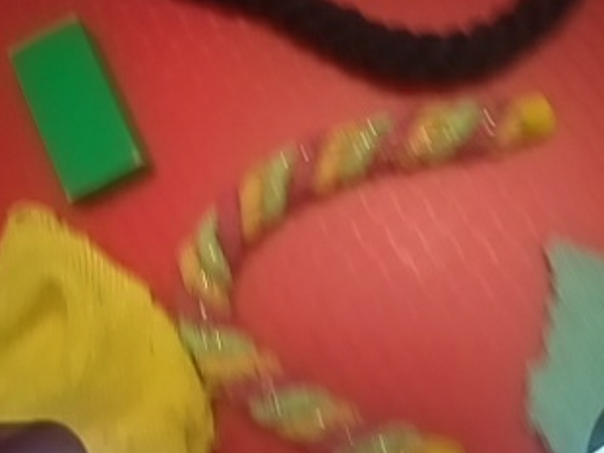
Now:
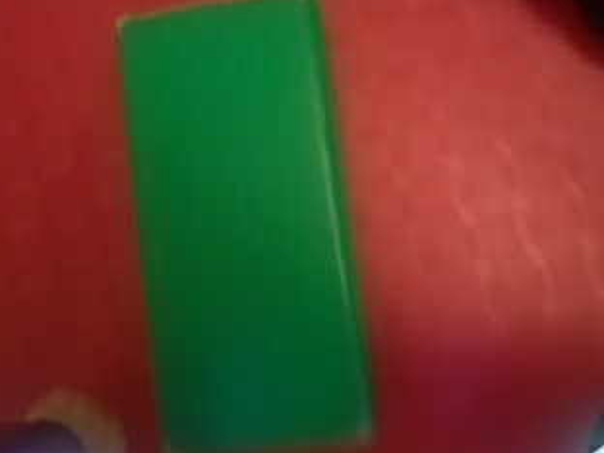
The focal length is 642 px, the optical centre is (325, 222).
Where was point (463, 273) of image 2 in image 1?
[175, 106]
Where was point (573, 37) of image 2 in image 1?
[192, 3]
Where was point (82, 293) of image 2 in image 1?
[25, 173]
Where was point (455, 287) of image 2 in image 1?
[174, 112]
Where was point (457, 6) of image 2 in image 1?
[144, 8]
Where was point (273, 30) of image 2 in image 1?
[66, 35]
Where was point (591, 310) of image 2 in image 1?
[230, 101]
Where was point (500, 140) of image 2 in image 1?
[175, 51]
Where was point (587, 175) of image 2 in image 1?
[212, 51]
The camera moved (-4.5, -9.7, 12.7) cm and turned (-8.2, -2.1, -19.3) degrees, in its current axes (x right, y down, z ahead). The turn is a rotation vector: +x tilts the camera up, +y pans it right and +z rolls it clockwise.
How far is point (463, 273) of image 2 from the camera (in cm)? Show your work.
Same point in image 1: (175, 106)
Lens distortion: small
Without the rotation = (175, 106) rotated by (8.2, 2.1, 19.3) degrees = (257, -31)
Disparity in y = -31 - 273 = -304 px
Pixels from centre = -31 - 222 = -253 px
Depth = (focal length * move down - pixels from centre * move ahead) / disparity = (642 * (-9.7) - (-253) * 12.7) / (-304) = (-6227.4 - (-3213.1)) / (-304) = -3014.3 / (-304) = 9.9 cm
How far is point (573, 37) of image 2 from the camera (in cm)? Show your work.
Same point in image 1: (192, 3)
Lens distortion: small
Without the rotation = (192, 3) rotated by (8.2, 2.1, 19.3) degrees = (308, -133)
Disparity in x = 308 - 573 = -265 px
Pixels from centre = 308 - 325 = -17 px
Depth = (focal length * move right - pixels from centre * move ahead) / disparity = (642 * (-4.5) - (-17) * 12.7) / (-265) = (-2889 - (-215.9)) / (-265) = -2673.1 / (-265) = 10.1 cm
